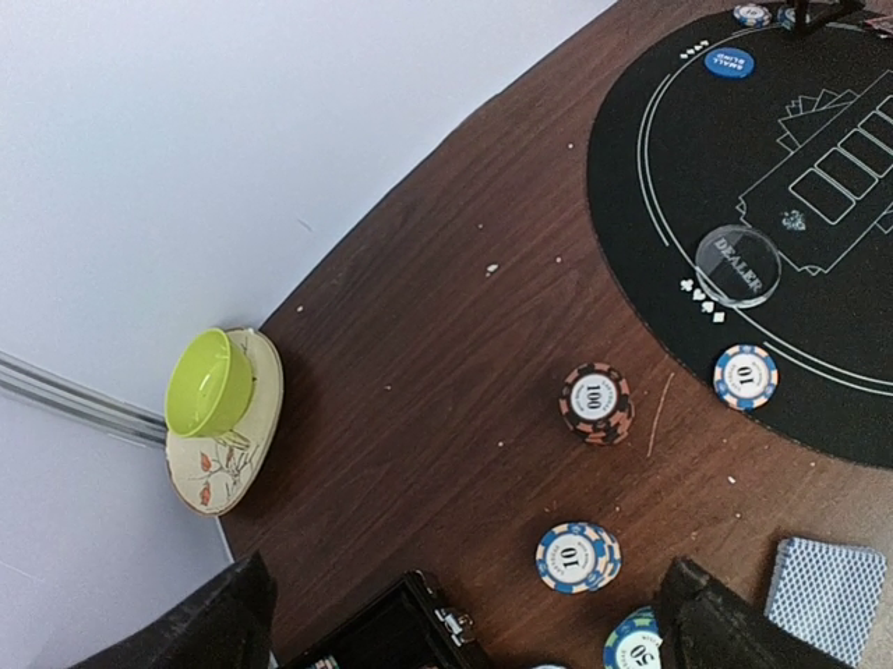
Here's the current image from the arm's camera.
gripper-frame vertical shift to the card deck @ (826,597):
103 mm down
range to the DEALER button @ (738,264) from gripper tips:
278 mm
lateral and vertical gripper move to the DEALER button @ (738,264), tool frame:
182 mm to the right; 26 mm up
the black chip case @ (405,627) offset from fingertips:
37 mm to the left; 188 mm down; 104 mm forward
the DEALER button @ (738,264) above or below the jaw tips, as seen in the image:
above
